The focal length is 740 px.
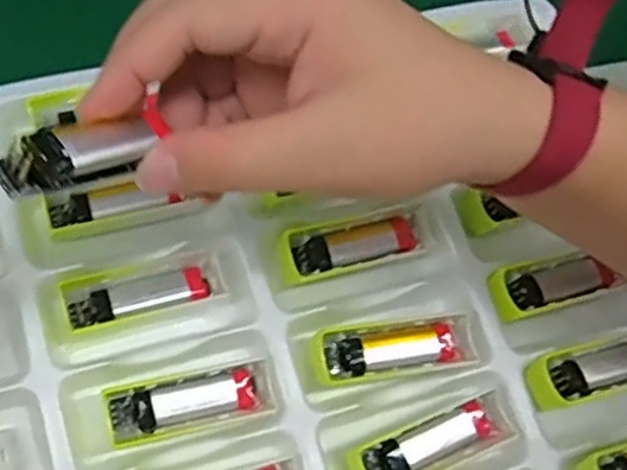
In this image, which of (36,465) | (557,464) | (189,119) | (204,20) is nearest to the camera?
(204,20)

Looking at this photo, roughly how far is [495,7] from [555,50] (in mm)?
200

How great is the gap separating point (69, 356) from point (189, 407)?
0.209 ft

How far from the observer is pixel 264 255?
392mm

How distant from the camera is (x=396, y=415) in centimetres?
37.6

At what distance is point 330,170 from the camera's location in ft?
0.77

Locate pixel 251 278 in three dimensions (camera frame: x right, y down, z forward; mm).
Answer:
(-32, 22, 367)

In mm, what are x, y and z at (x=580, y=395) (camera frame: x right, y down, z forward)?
(132, 82, 393)

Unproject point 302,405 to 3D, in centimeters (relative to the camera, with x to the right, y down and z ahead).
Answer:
(-0.6, 8.1, 35.1)

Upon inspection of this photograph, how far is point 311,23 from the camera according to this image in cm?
22.8

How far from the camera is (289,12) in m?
0.23

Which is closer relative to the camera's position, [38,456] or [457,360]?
[38,456]

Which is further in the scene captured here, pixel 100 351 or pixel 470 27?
pixel 470 27

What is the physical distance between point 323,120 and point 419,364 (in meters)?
0.19

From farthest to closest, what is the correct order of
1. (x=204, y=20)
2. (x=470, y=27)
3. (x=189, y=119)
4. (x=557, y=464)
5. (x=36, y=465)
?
(x=470, y=27), (x=557, y=464), (x=36, y=465), (x=189, y=119), (x=204, y=20)

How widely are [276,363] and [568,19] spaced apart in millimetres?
188

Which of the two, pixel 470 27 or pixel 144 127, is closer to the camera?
pixel 144 127

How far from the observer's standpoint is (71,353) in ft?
1.12

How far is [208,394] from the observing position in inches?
13.44

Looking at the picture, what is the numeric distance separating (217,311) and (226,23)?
0.567 ft

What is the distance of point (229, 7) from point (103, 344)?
192 mm

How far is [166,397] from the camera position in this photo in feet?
1.10

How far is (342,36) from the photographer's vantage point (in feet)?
0.75
